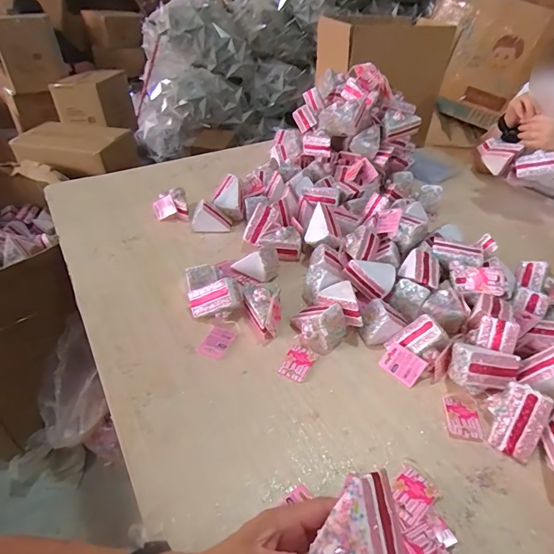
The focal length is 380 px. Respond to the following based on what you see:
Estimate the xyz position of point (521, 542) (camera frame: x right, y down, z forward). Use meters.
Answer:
(0.278, 0.302, 0.430)

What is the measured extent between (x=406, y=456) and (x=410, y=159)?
2.828ft

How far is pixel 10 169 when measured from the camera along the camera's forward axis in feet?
5.332

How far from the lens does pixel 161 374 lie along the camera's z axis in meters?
0.610

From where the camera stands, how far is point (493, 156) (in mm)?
972

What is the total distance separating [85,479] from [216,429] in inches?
40.07

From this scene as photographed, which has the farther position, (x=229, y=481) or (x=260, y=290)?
(x=260, y=290)

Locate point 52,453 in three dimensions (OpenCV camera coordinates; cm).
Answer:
(-75.0, 58.9, 126.1)

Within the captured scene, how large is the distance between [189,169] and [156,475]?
97.8 cm

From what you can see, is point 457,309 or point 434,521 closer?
point 434,521

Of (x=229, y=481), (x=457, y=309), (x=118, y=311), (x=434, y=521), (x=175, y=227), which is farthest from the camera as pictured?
(x=175, y=227)

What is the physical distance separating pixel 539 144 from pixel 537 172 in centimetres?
6.6

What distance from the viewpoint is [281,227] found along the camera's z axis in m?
0.827

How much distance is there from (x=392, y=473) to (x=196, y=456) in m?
0.257

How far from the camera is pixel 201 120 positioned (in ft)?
8.546

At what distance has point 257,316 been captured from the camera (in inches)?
25.33

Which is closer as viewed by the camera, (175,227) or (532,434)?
(532,434)

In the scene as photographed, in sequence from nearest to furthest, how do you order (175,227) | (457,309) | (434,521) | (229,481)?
(434,521)
(229,481)
(457,309)
(175,227)

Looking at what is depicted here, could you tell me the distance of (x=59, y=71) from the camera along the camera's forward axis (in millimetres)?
2337

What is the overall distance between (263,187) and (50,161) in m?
1.191

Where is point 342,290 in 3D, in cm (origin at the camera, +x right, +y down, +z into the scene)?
(11.6, 2.4, 67.2)

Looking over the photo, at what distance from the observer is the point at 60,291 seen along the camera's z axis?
3.349 feet

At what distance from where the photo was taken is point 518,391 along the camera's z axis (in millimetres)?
514
